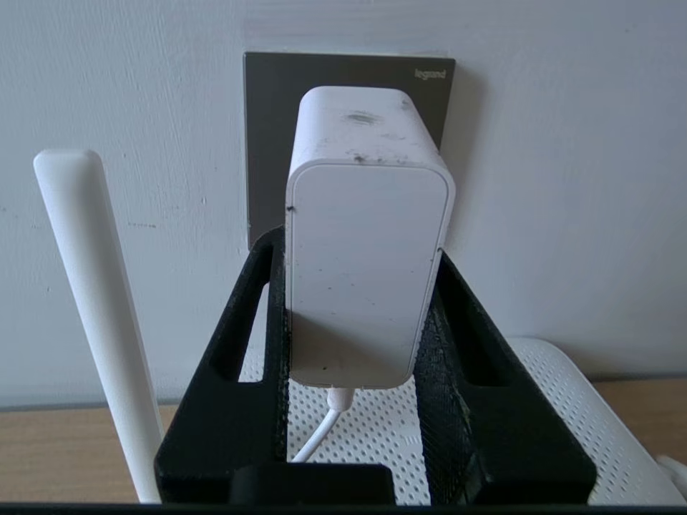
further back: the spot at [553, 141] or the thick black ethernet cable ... No thick black ethernet cable in view
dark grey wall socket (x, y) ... [276, 142]
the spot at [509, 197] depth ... 25 centimetres
